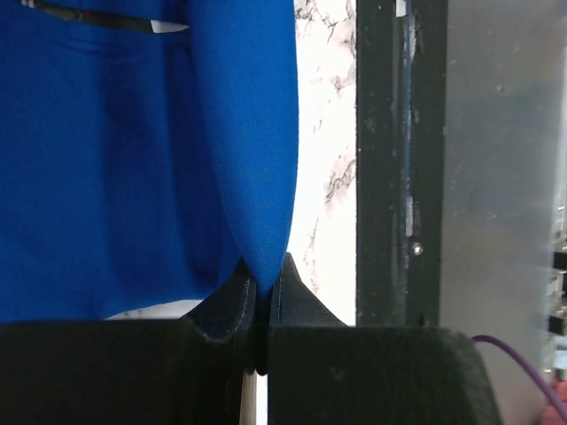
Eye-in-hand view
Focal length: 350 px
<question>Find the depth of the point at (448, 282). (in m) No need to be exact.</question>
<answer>Roughly 0.37 m</answer>
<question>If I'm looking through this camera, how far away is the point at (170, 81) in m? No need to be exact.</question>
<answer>Roughly 0.16 m</answer>
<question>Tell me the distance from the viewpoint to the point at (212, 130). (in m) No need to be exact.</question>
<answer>Roughly 0.12 m</answer>
